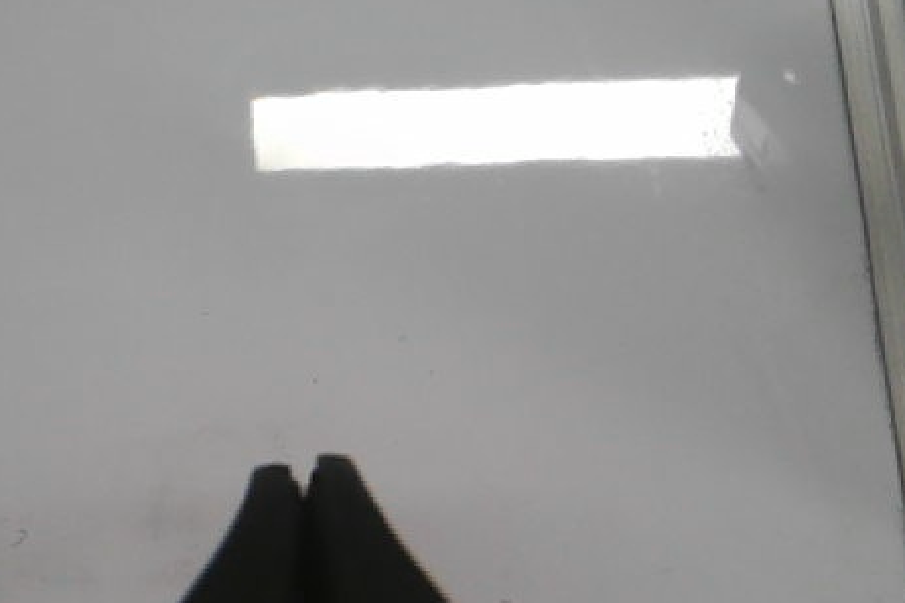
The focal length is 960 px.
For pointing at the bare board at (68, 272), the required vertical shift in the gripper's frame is down.
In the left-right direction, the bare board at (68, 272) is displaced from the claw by 7.1 cm to the left.
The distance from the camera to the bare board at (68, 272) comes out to 28.9 cm.
